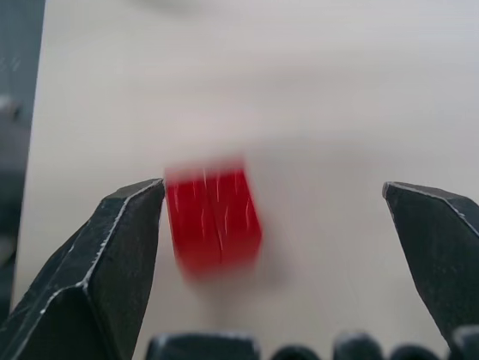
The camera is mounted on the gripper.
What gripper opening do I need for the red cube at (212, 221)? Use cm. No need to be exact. about 3 cm
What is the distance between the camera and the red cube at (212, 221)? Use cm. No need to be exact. about 12 cm
